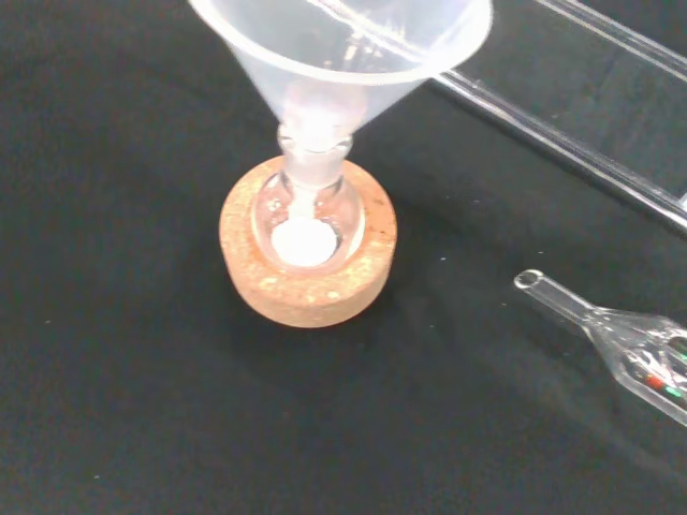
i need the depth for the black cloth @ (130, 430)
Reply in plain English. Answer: Relative to the camera, the black cloth @ (130, 430) sits at a depth of 0.28 m.
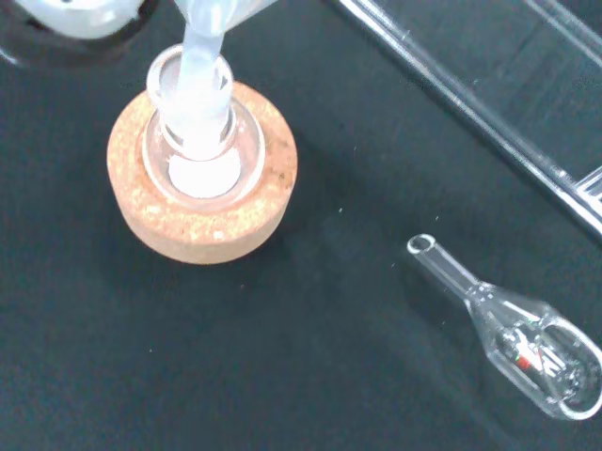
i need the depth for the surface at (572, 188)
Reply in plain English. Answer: Relative to the camera, the surface at (572, 188) sits at a depth of 0.31 m.
